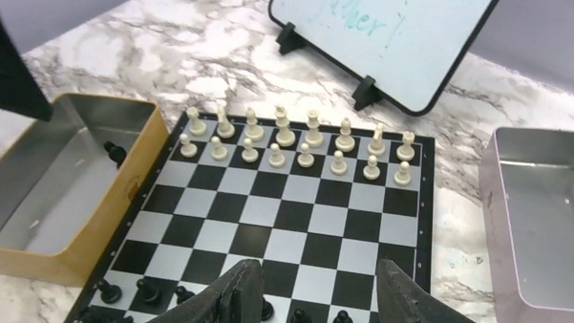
**How far would my fingertips travel in a straight line to get to the whiteboard at (384, 22)? Round it. Use a full sentence.**
The distance from the fingertips to the whiteboard at (384, 22) is 16in.

